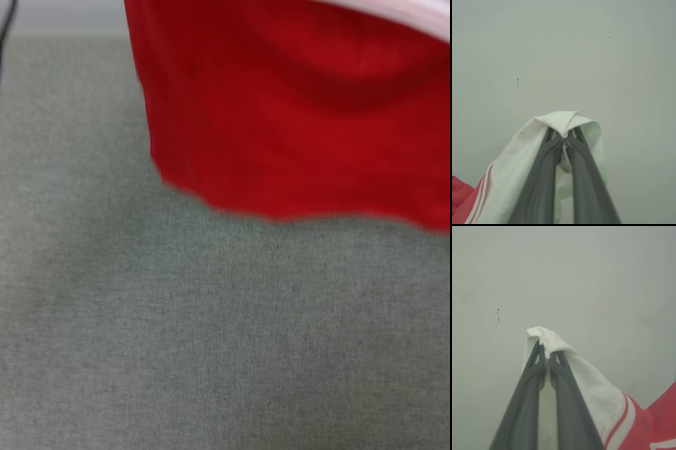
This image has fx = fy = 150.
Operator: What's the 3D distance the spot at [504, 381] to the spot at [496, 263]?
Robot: The distance is about 34.5 cm.
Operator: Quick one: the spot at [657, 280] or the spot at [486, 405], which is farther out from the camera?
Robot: The spot at [657, 280] is the more distant one.
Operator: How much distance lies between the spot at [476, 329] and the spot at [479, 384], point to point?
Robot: Roughly 15.9 cm in a straight line.
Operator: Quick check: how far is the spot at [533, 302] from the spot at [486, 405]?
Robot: I'd say 34.4 cm.
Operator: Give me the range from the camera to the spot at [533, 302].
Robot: That's 46.6 cm.
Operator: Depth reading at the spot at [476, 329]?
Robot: 39.9 cm.
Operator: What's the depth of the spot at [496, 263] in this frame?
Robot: It's about 40.0 cm away.
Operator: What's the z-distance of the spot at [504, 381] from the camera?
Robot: 45.5 cm, roughly.
